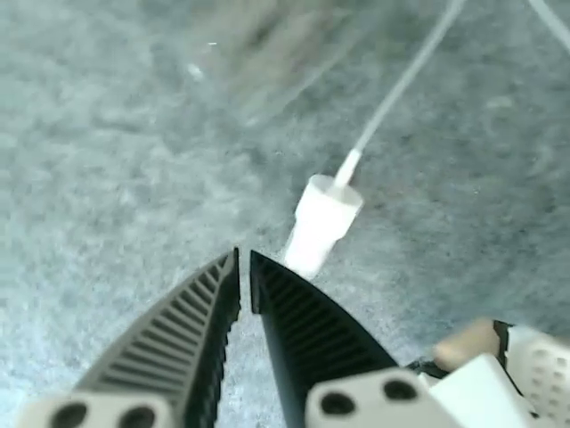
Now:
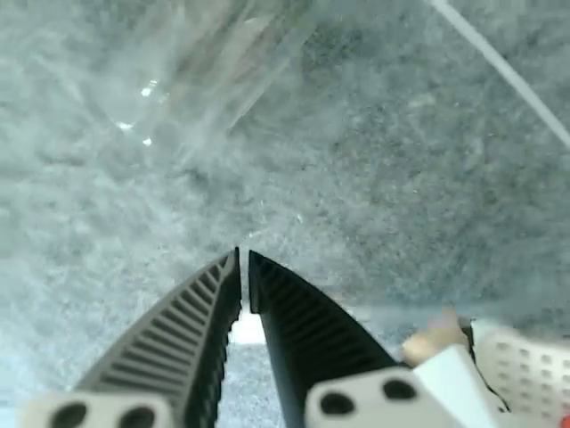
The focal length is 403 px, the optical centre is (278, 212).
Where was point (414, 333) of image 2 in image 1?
[449, 335]
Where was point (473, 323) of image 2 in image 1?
[511, 328]
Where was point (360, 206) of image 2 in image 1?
[418, 202]
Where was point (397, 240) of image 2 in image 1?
[449, 239]
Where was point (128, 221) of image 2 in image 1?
[184, 196]
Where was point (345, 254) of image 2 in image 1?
[393, 250]
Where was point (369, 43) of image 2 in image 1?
[455, 38]
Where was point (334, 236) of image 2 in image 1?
[385, 230]
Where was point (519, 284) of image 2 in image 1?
[560, 294]
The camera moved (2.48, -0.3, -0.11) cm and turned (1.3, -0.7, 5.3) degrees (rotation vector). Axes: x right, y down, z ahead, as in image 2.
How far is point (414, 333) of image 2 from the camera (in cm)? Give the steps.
In image 1: (449, 335)
Lens distortion: small
Corrected for the turn = (449, 335) rotated by (-1.3, 0.7, -5.3) degrees = (467, 329)
Disparity in x = 467 - 414 = 53 px
Pixels from centre = 467 - 278 = 189 px
Depth = (focal length * move right - pixels from centre * move ahead) / disparity = (403 * 2.48 - 189 * (-0.11)) / 53 = (999.44 - (-20.79)) / 53 = 1020.23 / 53 = 19.2 cm
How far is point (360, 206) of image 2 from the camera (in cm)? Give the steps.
In image 1: (418, 202)
Lens distortion: small
Corrected for the turn = (418, 202) rotated by (-1.3, 0.7, -5.3) degrees = (422, 198)
Disparity in x = 422 - 360 = 62 px
Pixels from centre = 422 - 278 = 144 px
Depth = (focal length * move right - pixels from centre * move ahead) / disparity = (403 * 2.48 - 144 * (-0.11)) / 62 = (999.44 - (-15.84)) / 62 = 1015.28 / 62 = 16.4 cm
